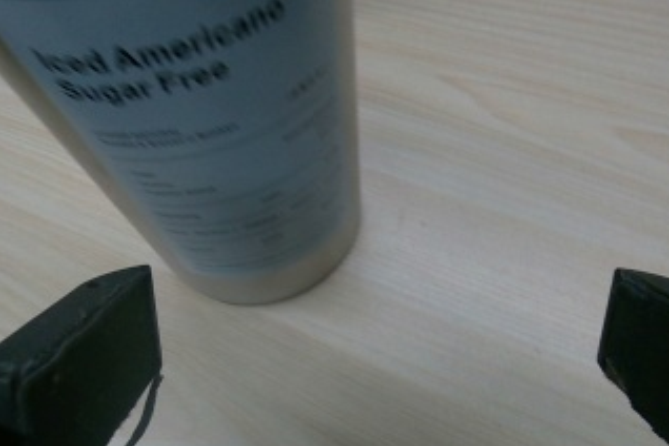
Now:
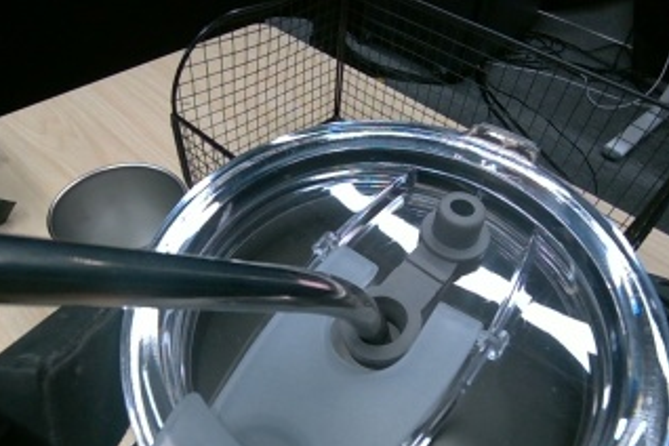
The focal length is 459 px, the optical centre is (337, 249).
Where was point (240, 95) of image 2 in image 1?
out of view
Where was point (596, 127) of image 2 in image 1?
out of view
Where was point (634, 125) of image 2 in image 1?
out of view
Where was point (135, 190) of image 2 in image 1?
out of view
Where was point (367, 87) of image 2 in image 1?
out of view
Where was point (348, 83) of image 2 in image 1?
out of view
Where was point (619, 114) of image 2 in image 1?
out of view
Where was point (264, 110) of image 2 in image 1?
out of view
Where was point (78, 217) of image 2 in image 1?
out of view
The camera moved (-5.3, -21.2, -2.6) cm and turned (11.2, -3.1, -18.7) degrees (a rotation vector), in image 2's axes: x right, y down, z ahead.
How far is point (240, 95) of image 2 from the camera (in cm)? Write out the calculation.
Same point in image 1: out of view, so can't triangulate
Estimated depth: about 56.6 cm
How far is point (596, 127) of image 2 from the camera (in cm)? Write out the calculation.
Same point in image 1: out of view, so can't triangulate
Estimated depth: about 169.8 cm
